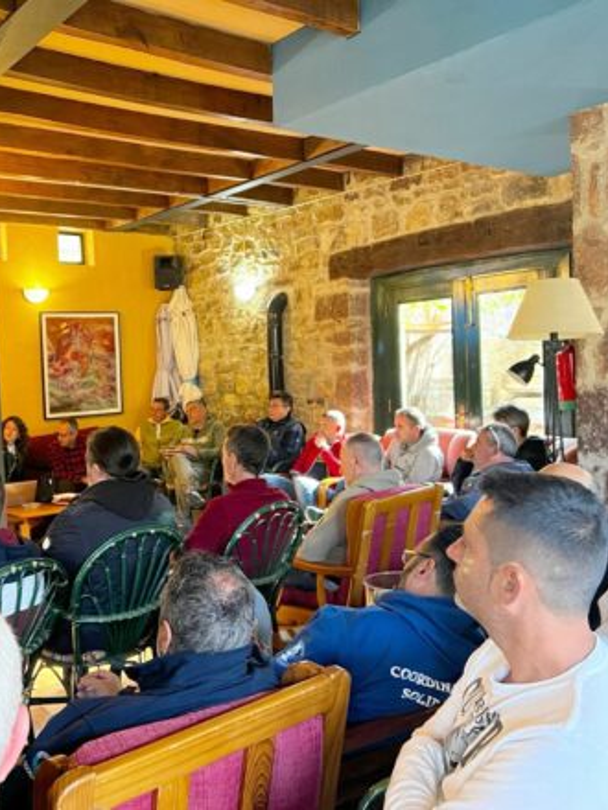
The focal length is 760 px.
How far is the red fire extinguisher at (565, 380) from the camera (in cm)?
389.1
